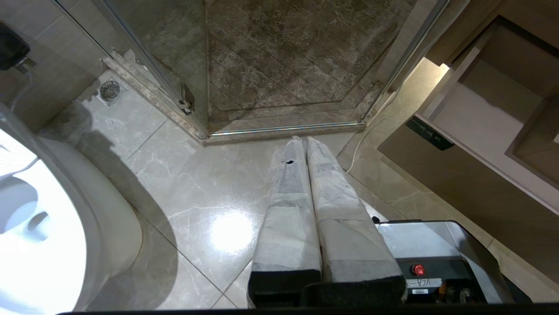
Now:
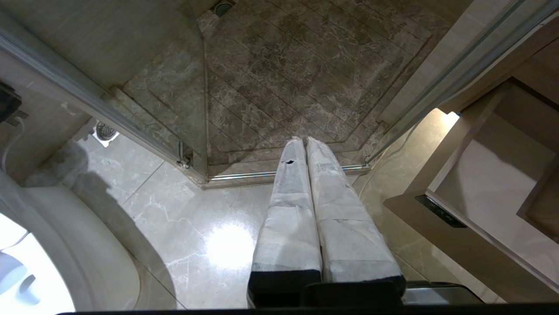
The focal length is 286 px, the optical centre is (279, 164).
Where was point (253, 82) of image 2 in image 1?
[252, 46]
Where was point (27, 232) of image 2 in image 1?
[37, 157]
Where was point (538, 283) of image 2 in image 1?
[519, 193]
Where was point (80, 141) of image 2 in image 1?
[84, 102]
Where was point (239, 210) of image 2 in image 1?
[239, 166]
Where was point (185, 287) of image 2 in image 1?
[186, 238]
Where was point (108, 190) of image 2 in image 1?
[111, 147]
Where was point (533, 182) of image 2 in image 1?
[521, 124]
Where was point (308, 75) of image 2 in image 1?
[305, 39]
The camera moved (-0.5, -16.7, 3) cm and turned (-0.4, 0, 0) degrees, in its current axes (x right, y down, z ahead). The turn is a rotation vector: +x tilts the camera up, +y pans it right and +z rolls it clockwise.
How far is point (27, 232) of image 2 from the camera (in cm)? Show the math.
Match in image 1: (37, 157)
Lens distortion: small
Without the rotation = (37, 157) rotated by (0.4, 0, 0) degrees = (37, 155)
Shift in y = 155 - 232 = -77 px
Pixels from centre = 155 - 164 = -9 px
Depth = (focal length × move down - pixels from centre × move ahead) / shift = (286 × (-16.7) - (-9) × 3) / (-77) = (-4776.2 - (-27)) / (-77) = -4749.2 / (-77) = 61.7 cm
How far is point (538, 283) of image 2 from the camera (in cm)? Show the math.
Match in image 1: (519, 193)
Lens distortion: small
Without the rotation = (519, 193) rotated by (0.4, 0, 0) degrees = (519, 191)
Shift in y = 191 - 283 = -92 px
Pixels from centre = 191 - 164 = 27 px
Depth = (focal length × move down - pixels from centre × move ahead) / shift = (286 × (-16.7) - 27 × 3) / (-92) = (-4776.2 - 81) / (-92) = -4857.2 / (-92) = 52.8 cm
